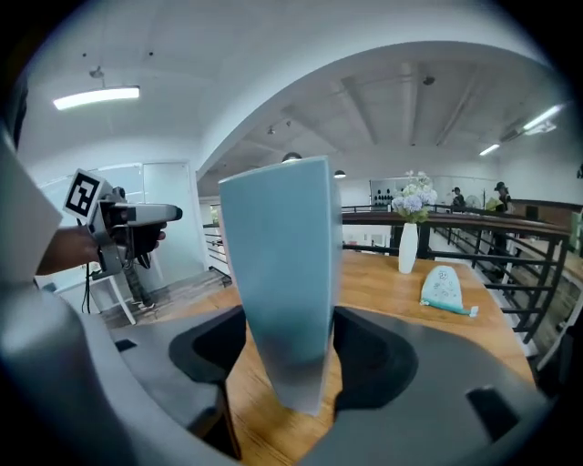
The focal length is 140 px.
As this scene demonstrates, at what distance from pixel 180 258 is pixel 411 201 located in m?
3.281

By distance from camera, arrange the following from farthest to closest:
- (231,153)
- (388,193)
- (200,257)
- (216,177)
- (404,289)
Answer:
(388,193), (216,177), (231,153), (200,257), (404,289)

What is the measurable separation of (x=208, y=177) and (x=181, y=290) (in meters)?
4.697

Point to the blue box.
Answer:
(277, 265)

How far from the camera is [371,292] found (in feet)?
1.361

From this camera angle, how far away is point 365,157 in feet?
16.838

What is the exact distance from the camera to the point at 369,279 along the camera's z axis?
48.9cm

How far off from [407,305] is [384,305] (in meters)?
0.073

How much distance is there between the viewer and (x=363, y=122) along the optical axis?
317.0cm

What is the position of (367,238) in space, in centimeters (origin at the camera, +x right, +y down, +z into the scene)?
(350.1, -3.0, 583.0)

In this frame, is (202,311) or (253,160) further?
(253,160)

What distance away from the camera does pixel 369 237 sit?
5804mm

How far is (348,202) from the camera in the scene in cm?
644.0

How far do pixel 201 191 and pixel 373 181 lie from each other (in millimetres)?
7996

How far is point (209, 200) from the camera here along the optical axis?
5.045m

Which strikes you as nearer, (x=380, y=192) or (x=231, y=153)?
(x=231, y=153)

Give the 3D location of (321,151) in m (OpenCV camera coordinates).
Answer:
(1.260, -3.681, 5.160)

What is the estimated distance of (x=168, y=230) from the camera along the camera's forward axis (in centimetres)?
208.5
